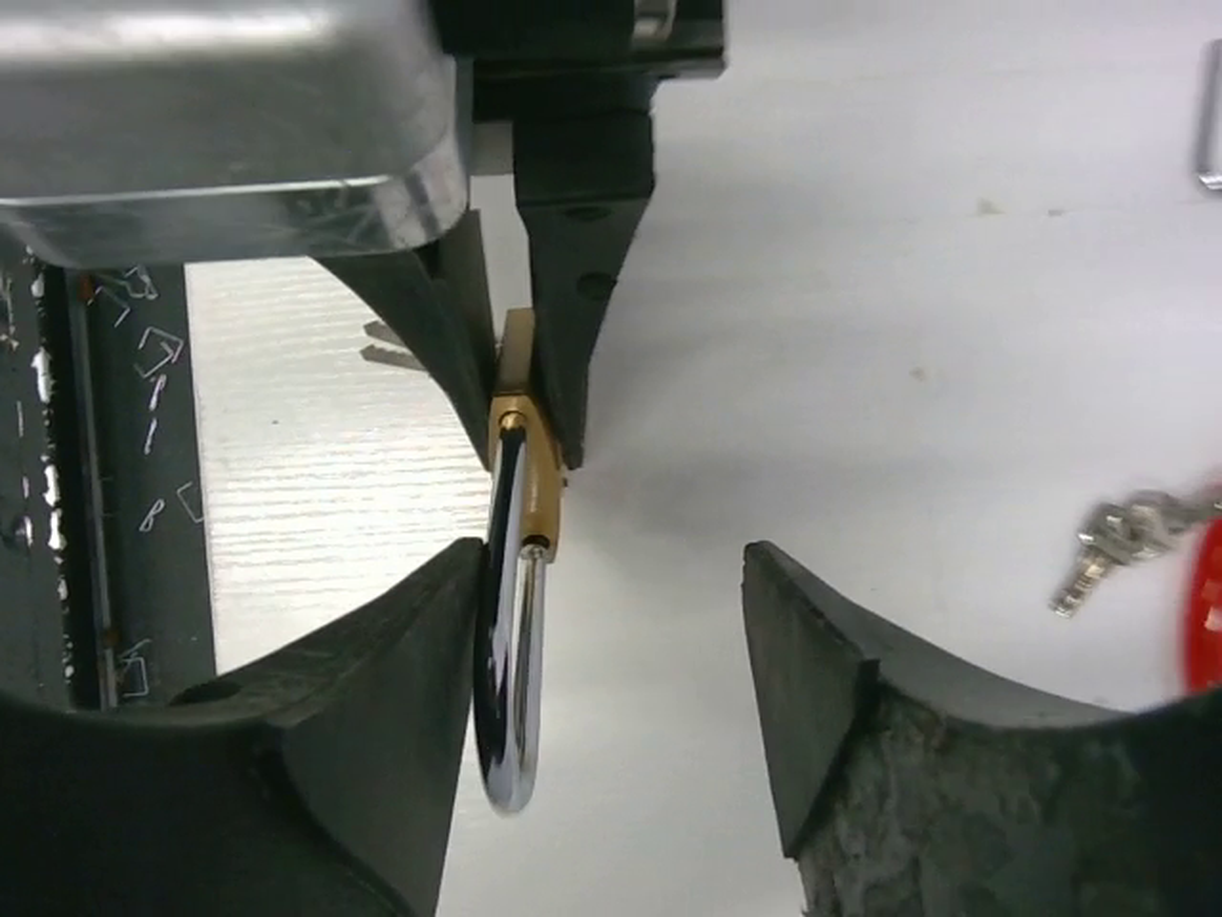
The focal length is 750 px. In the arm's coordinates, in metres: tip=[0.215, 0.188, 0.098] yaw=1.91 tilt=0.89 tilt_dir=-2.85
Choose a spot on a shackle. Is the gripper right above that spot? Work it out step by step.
Shackle: pixel (512, 669)
Spot straight below the gripper: (603, 529)
Gap right in the picture ≈ -0.020 m
Gap up in the picture ≈ -0.020 m
Picture right, in the arm's axes = (cos(yaw), sin(yaw)) = (cos(1.91), sin(1.91)) = (-0.333, 0.943)
Picture up, in the arm's axes = (-sin(yaw), cos(yaw)) = (-0.943, -0.333)
Move = gap right × picture right + gap up × picture up = -0.020 × (-0.333, 0.943) + (-0.020) × (-0.943, -0.333) = (0.026, -0.012) m
New position = tip + move = (0.215, 0.188) + (0.026, -0.012) = (0.241, 0.176) m
Length of the move = √(0.026² + (-0.012)²) = 0.029 m
Lined up (within 0.02 m)? 0.029 ≥ 0.02, so no
